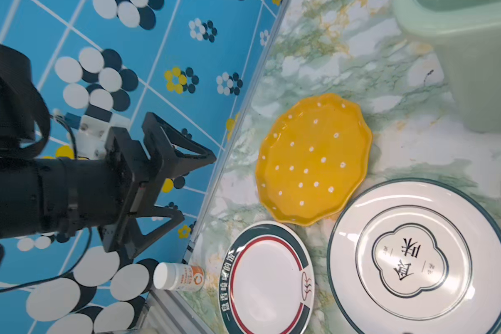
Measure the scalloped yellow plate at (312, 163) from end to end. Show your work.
Physical span ≈ 19.4 cm
Edges: (301, 224), (325, 94)
Apparent span = sqrt((325 - 301)^2 + (224 - 94)^2) = 132 px
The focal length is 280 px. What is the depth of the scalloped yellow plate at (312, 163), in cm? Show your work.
Distance from the camera = focal length * physical span / apparent span = 280 * 19.4 / 132 = 41.2 cm
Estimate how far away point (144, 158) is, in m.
0.245
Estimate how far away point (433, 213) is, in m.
0.310
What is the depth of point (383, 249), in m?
0.336
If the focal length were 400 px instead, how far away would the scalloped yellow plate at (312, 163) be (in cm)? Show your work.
Distance from the camera = focal length * physical span / apparent span = 400 * 19.4 / 132 = 58.8 cm
